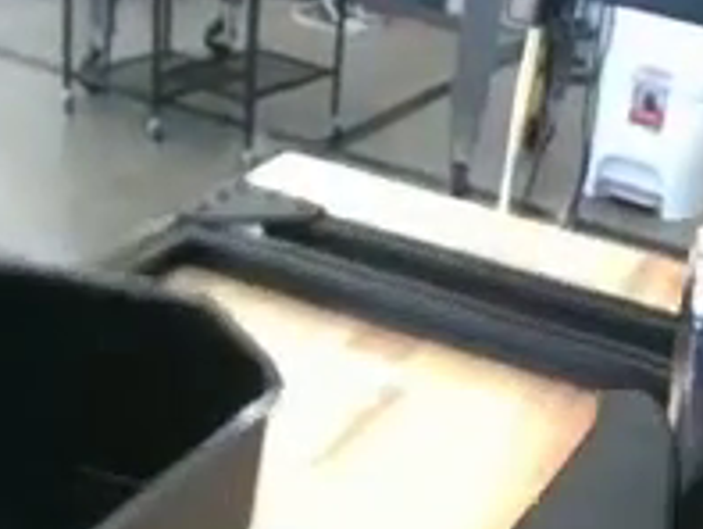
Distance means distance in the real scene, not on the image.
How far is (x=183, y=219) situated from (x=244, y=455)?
1.319 feet

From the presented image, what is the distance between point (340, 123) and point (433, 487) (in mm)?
2951

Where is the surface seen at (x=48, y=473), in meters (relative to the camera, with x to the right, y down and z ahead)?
(-0.078, 0.056, 0.334)

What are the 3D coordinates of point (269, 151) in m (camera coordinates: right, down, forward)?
(-0.204, -0.305, 3.242)

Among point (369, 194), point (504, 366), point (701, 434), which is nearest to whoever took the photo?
point (701, 434)

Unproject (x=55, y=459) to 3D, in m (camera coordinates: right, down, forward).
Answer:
(-0.076, 0.052, 0.333)

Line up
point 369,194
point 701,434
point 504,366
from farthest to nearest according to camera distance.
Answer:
point 369,194 → point 504,366 → point 701,434

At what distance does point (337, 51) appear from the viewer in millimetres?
3435

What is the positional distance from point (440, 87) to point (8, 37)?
1.32m

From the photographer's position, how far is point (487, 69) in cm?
305.4

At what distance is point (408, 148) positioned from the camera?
3.31 metres

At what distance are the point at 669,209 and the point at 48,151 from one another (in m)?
1.56

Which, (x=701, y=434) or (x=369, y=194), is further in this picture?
(x=369, y=194)

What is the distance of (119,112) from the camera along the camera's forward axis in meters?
3.37

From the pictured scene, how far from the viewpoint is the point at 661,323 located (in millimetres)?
592

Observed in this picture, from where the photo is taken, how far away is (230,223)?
67.4cm

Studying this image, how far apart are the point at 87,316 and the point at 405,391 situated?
258mm

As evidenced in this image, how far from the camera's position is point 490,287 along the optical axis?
2.057ft

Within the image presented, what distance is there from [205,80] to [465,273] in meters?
2.93

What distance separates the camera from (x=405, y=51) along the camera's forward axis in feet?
12.36

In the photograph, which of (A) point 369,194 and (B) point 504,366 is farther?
(A) point 369,194

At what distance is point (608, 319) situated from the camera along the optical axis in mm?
599
